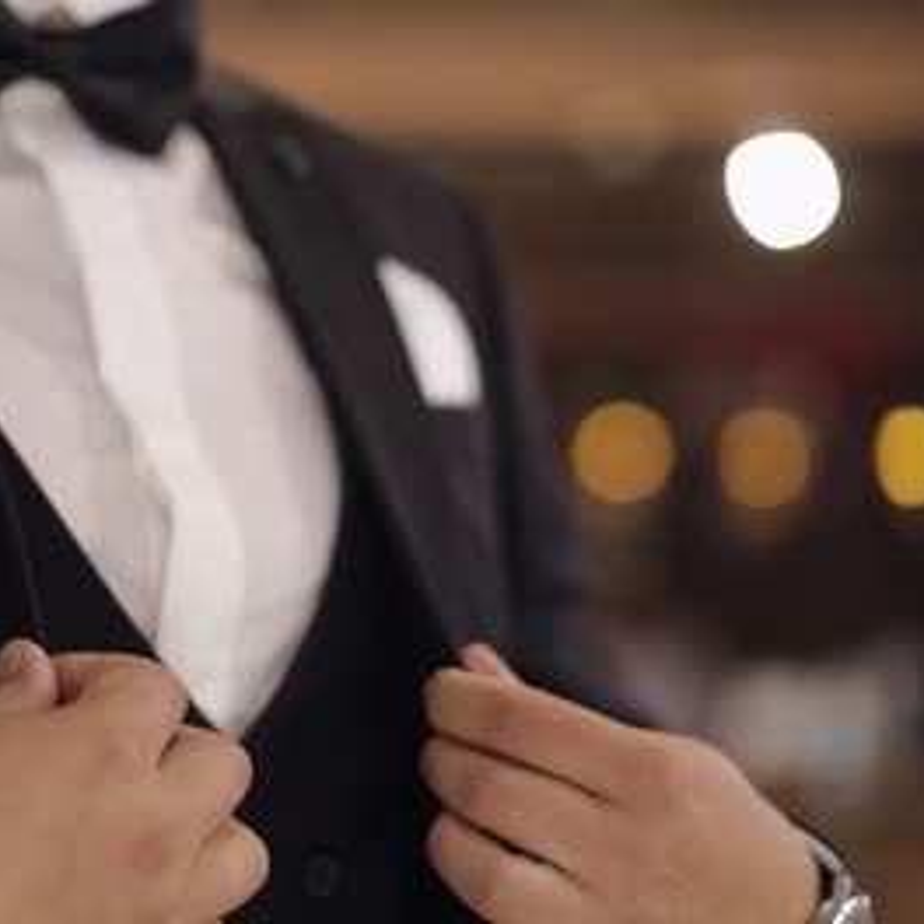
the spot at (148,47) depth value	116.7 cm
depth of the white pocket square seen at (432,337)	122.5 cm
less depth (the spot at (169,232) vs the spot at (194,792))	the spot at (194,792)
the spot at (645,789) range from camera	103.3 cm
